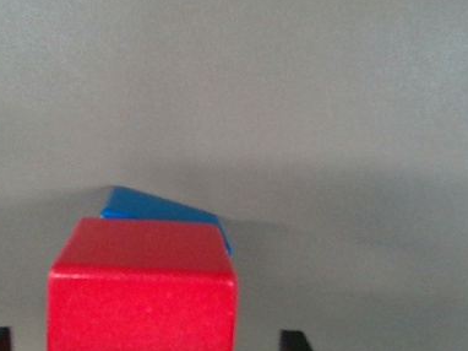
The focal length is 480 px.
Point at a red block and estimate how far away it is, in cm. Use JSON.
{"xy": [142, 323], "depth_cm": 12.6}
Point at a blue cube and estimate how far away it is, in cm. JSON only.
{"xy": [161, 206], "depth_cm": 21.2}
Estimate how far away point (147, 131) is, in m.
0.211
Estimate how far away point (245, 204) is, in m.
0.217
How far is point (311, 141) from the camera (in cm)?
21.4
